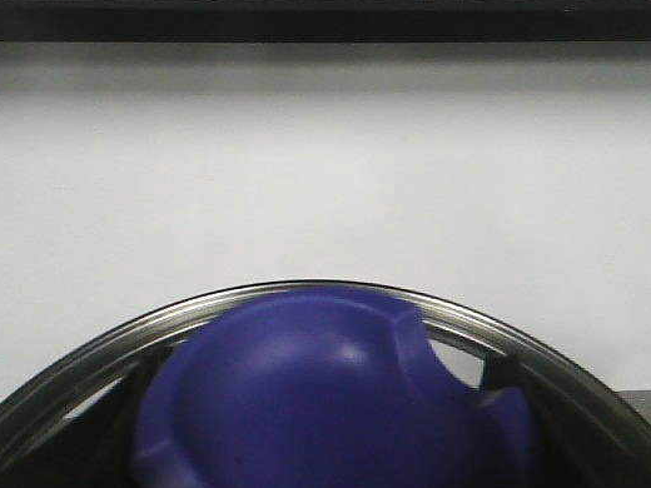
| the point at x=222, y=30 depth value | 285 mm |
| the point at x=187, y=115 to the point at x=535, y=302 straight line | 285 mm |
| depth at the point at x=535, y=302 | 465 mm |
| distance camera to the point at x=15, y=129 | 371 mm |
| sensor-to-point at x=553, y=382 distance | 165 mm |
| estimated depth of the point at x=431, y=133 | 388 mm |
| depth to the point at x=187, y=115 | 372 mm |
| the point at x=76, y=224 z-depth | 408 mm |
